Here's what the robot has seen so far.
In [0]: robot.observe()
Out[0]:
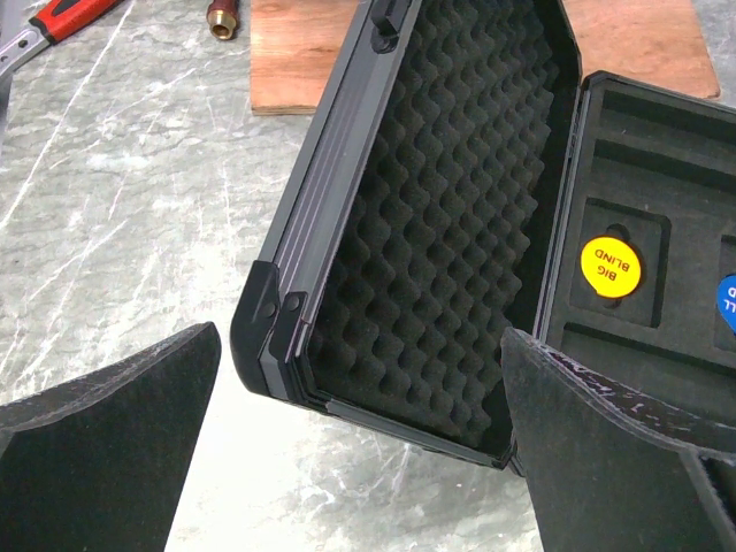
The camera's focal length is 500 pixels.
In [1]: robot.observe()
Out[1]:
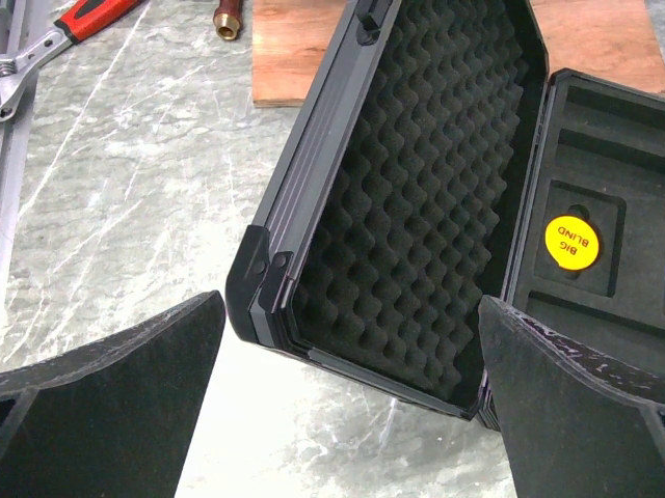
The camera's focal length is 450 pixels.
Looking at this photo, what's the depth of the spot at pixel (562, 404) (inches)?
3.2
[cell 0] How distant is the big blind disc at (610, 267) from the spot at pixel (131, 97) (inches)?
16.9
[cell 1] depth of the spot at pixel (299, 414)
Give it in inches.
14.3
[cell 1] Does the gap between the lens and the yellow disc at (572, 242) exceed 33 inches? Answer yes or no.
No
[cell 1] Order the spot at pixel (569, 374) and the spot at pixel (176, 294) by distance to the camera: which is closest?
spot at pixel (569, 374)
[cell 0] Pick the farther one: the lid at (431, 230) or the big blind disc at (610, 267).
big blind disc
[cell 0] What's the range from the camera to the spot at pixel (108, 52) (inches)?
17.9
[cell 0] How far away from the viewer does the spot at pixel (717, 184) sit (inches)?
15.7
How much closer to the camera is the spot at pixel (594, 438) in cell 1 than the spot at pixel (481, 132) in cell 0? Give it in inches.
10.0
